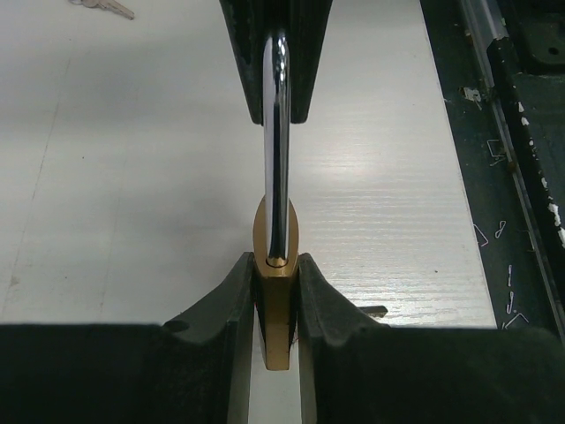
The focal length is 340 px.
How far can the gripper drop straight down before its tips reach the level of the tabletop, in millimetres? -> 25 mm
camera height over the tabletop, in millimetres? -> 171 mm
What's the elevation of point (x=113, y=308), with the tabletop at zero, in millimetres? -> 0 mm
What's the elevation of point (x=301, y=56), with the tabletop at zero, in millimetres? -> 105 mm
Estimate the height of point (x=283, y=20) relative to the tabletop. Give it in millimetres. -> 113 mm
